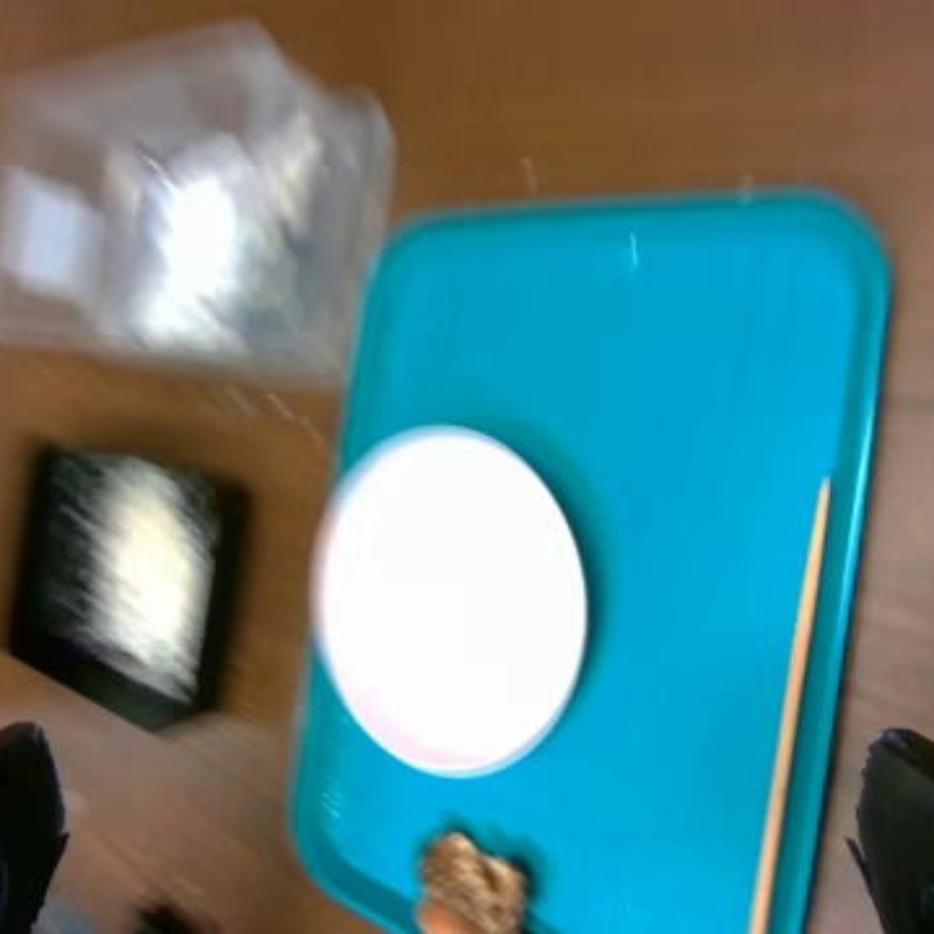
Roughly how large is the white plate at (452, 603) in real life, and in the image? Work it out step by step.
Actual span: about 19.0 cm
Edges: (450, 429), (450, 777)
Span in the image = 777 - 429 = 348 px
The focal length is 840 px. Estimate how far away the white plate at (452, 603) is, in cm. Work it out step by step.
Depth = focal length * actual span / span in the image = 840 * 19.0 / 348 = 45.9 cm
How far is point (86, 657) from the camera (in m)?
0.690
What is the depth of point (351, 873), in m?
0.507
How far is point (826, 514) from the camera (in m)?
0.367
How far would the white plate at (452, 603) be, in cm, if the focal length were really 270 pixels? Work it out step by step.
Depth = focal length * actual span / span in the image = 270 * 19.0 / 348 = 14.7 cm
